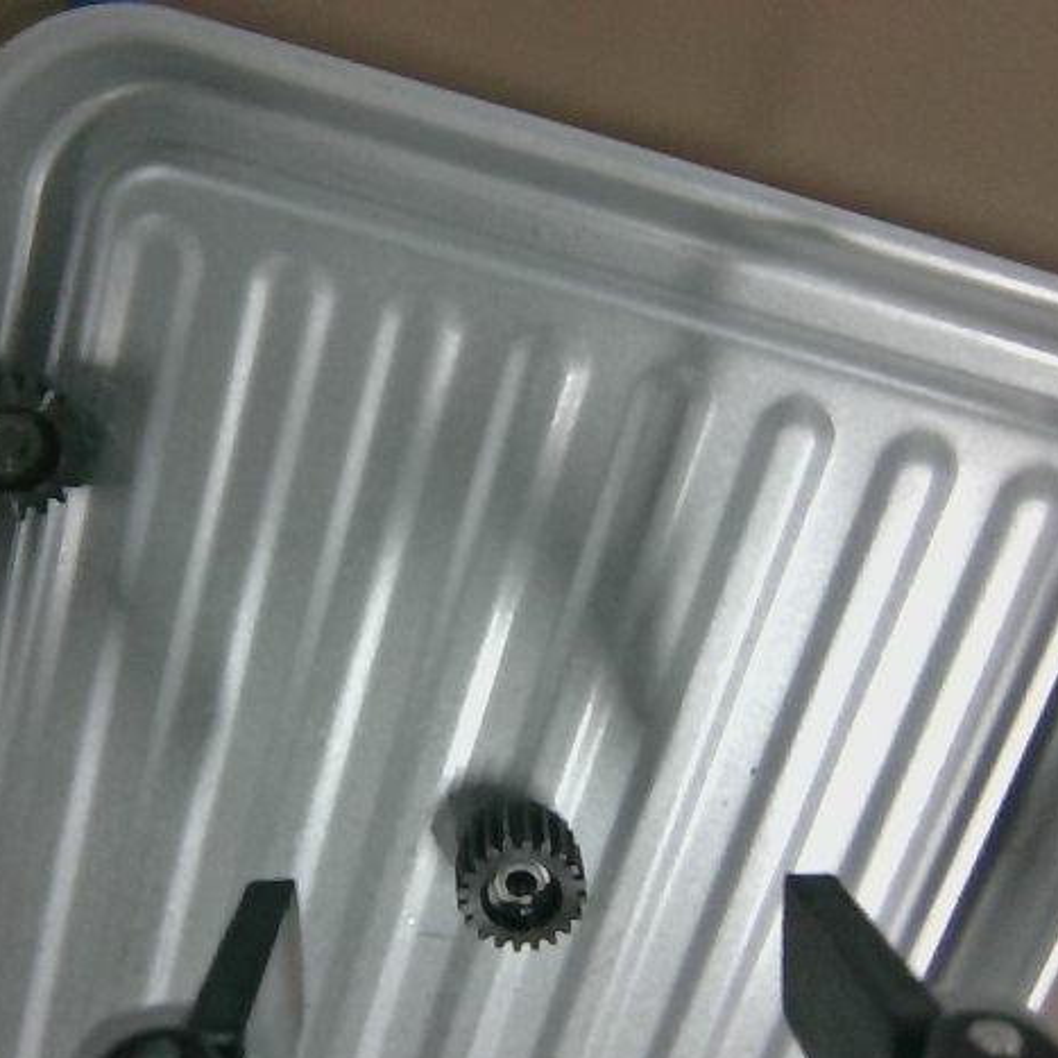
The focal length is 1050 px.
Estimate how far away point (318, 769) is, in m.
0.18
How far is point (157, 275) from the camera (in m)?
0.16
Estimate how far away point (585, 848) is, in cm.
18.4
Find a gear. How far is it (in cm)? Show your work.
Pixel: (517, 862)
Edges: (513, 805), (527, 945)
Size in the image = √((527 - 513)² + (945 - 805)²) = 141 px
Actual size ≈ 2.3 cm
Depth = focal length × actual size / size in the image = 1050 × 2.3 / 141 = 17.1 cm
